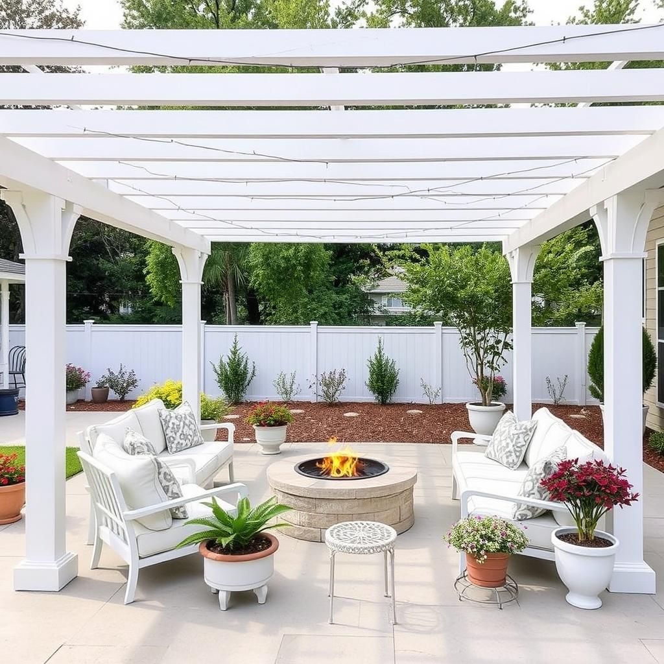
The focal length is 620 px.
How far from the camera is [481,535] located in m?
4.00

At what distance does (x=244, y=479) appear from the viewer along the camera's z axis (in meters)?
6.99

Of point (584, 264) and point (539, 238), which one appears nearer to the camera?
point (539, 238)

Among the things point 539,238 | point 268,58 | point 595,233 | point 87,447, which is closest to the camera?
point 268,58

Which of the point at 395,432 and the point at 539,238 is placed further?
the point at 395,432

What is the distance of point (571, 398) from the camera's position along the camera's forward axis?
1205 cm

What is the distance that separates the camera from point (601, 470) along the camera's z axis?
3.93 m

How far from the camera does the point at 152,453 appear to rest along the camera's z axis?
511 cm

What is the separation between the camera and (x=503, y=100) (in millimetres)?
3303

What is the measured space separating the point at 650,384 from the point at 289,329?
21.9ft

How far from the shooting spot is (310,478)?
17.3ft

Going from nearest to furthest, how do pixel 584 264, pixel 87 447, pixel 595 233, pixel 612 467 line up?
pixel 612 467 → pixel 87 447 → pixel 584 264 → pixel 595 233

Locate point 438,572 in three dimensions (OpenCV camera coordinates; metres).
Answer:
(0.77, 1.74, 4.45)

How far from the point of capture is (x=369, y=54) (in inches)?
114

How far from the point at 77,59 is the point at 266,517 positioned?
2831mm

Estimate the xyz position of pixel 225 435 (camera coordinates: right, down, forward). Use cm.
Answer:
(-164, 159, 948)

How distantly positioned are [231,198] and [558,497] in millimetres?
4074

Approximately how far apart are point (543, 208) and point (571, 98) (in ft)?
9.49

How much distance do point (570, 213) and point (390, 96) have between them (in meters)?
2.57

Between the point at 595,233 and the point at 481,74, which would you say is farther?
the point at 595,233

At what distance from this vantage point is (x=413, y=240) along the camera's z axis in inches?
332

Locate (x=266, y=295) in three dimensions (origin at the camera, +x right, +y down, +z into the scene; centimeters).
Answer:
(-178, -99, 1669)

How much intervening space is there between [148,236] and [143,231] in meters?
0.36
